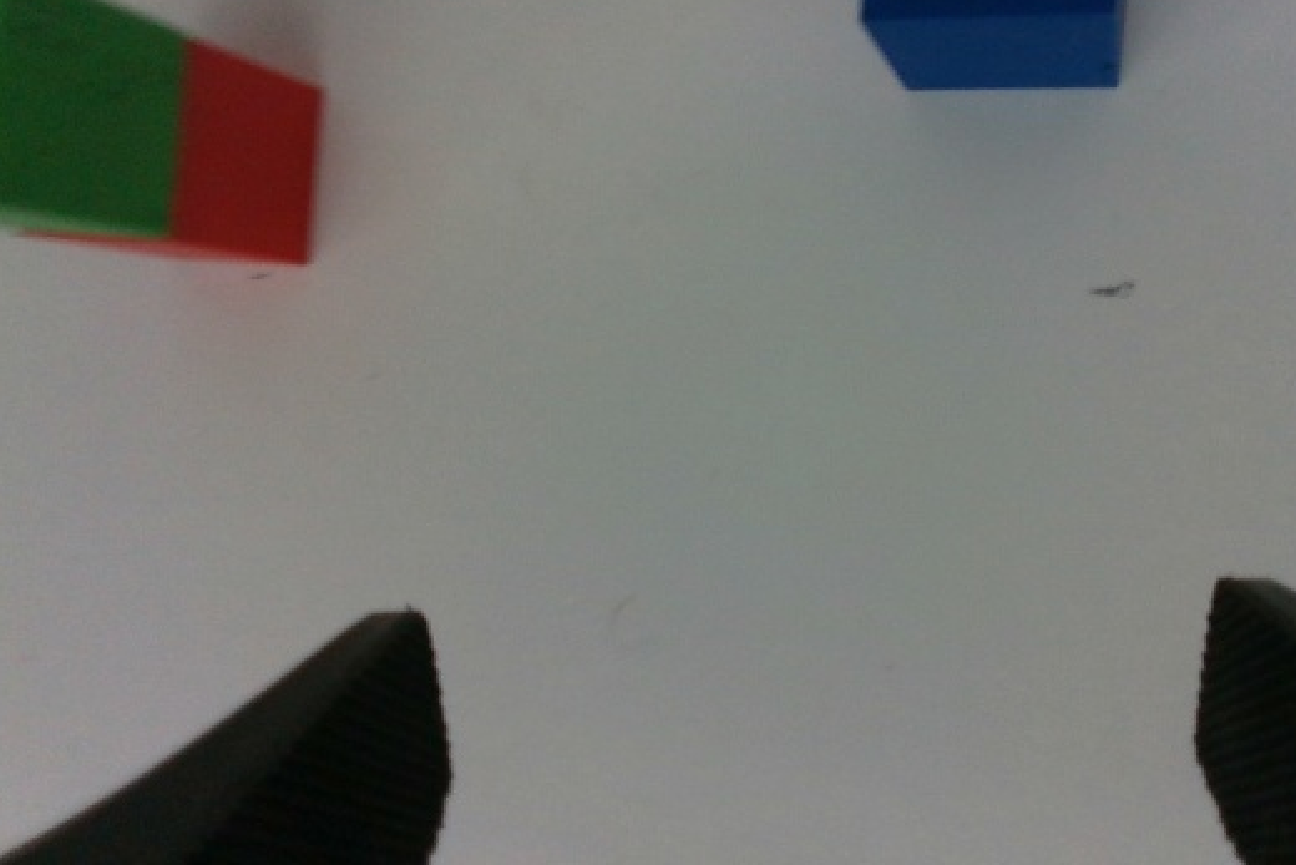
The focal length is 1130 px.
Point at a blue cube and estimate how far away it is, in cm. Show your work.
Location: (995, 26)
Edge pixels: (866, 28), (1122, 28)
Size in pixels = 1122 - 866 = 256 px
Physical size ≈ 5.2 cm
Depth = focal length * physical size / size in pixels = 1130 * 5.2 / 256 = 23.0 cm
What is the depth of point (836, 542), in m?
0.283
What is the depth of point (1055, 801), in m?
0.270
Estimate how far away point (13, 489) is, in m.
0.354
